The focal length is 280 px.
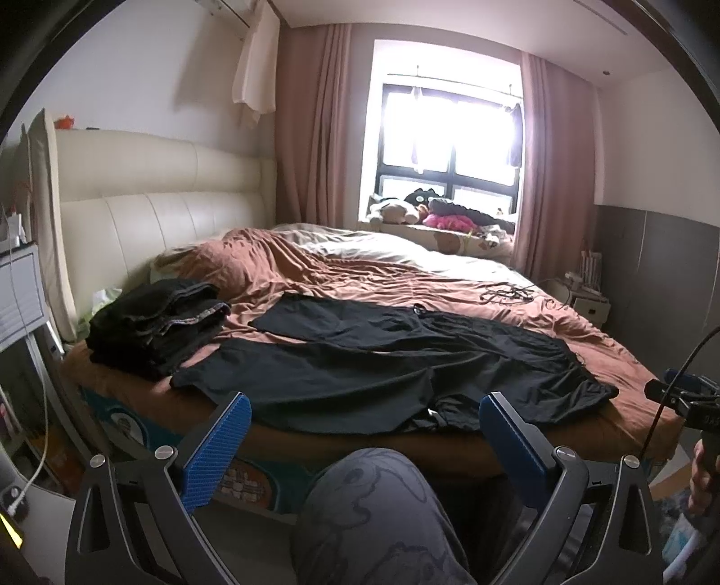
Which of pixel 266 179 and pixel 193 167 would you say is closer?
pixel 193 167

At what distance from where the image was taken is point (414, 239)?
1865 mm

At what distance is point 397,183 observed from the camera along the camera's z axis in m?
2.487

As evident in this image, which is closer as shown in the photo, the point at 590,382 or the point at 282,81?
the point at 590,382

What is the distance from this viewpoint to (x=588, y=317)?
1.390 metres

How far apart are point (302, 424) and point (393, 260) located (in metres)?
1.046

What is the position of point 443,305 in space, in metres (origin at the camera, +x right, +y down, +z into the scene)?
(0.262, -0.016, 0.851)

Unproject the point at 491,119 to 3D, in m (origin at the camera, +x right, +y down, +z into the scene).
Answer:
(1.269, -1.865, 1.997)

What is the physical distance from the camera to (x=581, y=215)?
4.918ft

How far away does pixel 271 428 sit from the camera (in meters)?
0.344

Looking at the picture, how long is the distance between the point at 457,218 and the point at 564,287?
94.0cm

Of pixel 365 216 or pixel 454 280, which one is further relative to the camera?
pixel 365 216

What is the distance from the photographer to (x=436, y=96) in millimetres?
2001

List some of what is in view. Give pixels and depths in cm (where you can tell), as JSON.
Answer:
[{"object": "headboard", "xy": [149, 216], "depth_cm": 76.6}, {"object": "knee", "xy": [373, 508]}]

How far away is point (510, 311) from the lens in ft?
2.721

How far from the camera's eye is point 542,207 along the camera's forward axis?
1513mm

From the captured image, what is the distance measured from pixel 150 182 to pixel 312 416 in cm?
108.5

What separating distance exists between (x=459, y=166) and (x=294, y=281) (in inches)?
87.77
